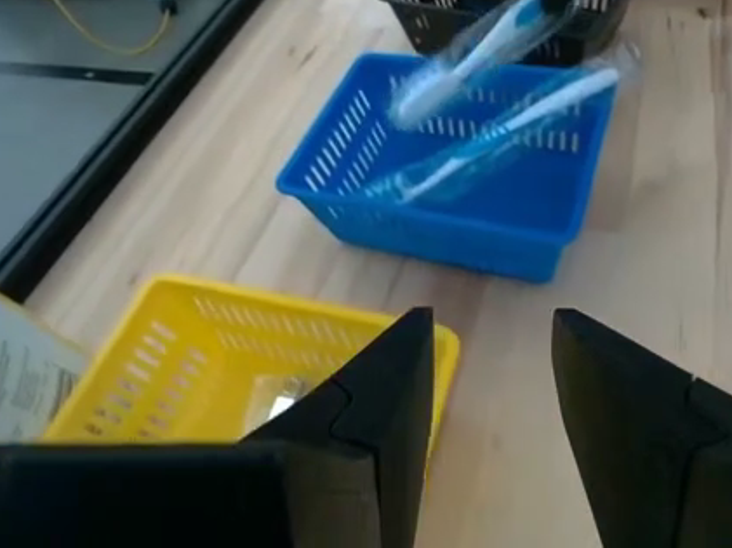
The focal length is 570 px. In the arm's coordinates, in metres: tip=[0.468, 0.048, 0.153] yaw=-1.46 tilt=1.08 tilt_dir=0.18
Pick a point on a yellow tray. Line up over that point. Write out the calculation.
Yellow tray: at (206, 336)
Going straight down, the gripper lands at: (526, 541)
Offset right in the picture ≈ -0.149 m
Offset up in the picture ≈ 0.092 m
Picture right, in the arm's axes = (cos(yaw), sin(yaw)) = (cos(-1.46), sin(-1.46)) = (0.111, -0.994)
Picture up, in the arm's axes = (-sin(yaw), cos(yaw)) = (0.994, 0.111)
Move = offset right × picture right + offset up × picture up = -0.149 × (0.111, -0.994) + 0.092 × (0.994, 0.111) = (0.075, 0.158) m
Target = tip + move = (0.468, 0.048) + (0.075, 0.158) = (0.543, 0.206) m
Length of the move = √(0.075² + 0.158²) = 0.175 m
Lined up before moving (within 0.02 m)? 0.175 ≥ 0.02, so no
